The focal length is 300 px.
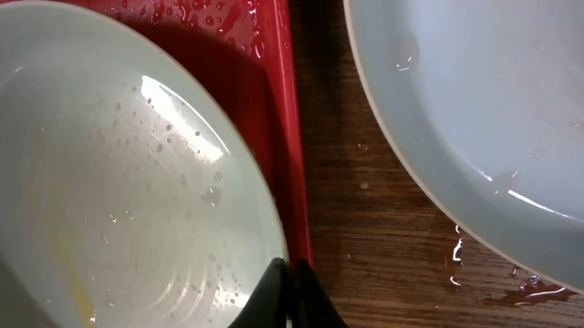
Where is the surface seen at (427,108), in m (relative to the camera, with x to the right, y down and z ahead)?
(0.044, -0.017, 0.093)

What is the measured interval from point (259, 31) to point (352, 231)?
0.264 ft

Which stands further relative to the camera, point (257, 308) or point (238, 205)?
point (238, 205)

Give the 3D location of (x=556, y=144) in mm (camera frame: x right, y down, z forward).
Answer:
(80, -6, 88)

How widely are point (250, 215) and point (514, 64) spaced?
9.8cm

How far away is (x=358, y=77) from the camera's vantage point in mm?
97

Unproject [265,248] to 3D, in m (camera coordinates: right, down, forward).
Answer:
(-0.009, 0.033, 0.115)

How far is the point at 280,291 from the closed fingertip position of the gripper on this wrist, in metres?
0.03

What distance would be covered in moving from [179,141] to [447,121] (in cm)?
9.4

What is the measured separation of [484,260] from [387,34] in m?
0.09

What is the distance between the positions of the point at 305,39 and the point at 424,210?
7.3 centimetres

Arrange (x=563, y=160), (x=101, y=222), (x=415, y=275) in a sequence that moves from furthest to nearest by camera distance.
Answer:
(x=101, y=222) → (x=415, y=275) → (x=563, y=160)

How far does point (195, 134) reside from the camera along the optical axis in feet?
0.36

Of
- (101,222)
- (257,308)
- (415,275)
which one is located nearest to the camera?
(257,308)

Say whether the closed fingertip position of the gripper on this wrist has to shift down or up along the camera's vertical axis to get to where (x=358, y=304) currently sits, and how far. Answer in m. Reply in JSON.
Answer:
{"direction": "down", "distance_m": 0.025}

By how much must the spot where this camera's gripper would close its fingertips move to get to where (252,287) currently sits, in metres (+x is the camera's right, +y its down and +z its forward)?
(-0.015, 0.016, 0.026)

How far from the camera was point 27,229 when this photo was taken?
0.485 ft

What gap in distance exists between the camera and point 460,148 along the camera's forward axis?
0.09 meters

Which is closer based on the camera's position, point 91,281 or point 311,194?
point 311,194

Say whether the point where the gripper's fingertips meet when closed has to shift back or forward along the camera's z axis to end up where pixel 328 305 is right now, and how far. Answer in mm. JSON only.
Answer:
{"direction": "back", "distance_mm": 31}

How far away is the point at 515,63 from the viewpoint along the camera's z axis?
8.4 centimetres

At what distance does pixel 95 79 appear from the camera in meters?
0.11

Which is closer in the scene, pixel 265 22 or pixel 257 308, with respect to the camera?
pixel 257 308

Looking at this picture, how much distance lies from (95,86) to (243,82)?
59 millimetres

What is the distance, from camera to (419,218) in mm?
106

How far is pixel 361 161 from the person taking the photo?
4.14 inches

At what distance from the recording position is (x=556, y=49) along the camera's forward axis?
0.266 ft
